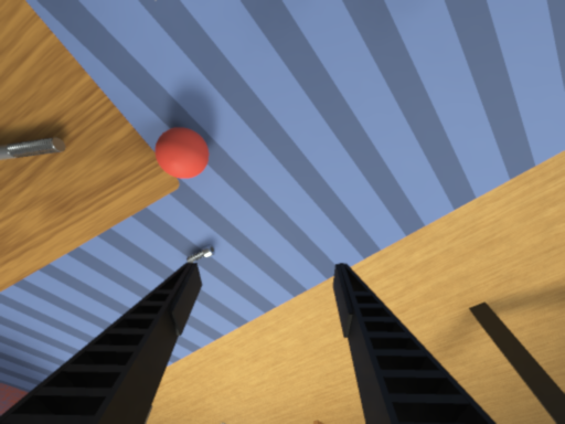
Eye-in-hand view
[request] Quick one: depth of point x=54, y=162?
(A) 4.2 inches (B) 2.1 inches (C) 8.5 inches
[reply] C
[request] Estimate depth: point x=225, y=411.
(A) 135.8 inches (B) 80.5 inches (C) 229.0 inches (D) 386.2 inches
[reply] B
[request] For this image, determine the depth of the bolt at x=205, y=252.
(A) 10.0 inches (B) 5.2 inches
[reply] A
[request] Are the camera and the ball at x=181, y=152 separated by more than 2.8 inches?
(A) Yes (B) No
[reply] A
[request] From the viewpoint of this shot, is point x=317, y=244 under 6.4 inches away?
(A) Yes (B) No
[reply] B
